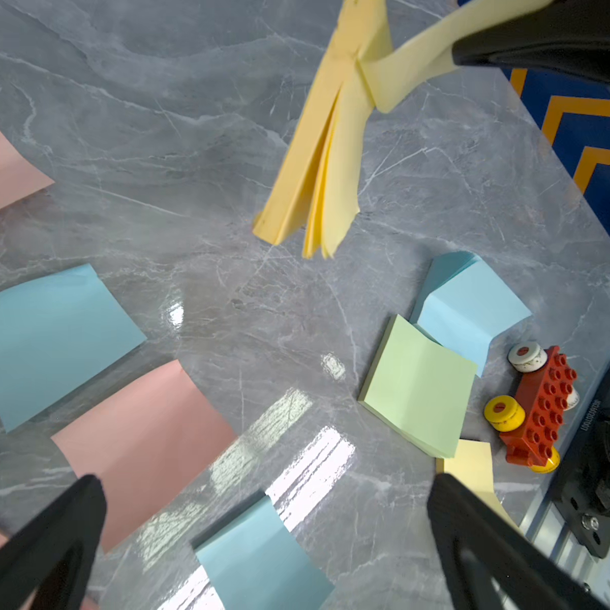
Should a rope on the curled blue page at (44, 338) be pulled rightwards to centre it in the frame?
yes
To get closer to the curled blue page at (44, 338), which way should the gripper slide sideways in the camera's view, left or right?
left
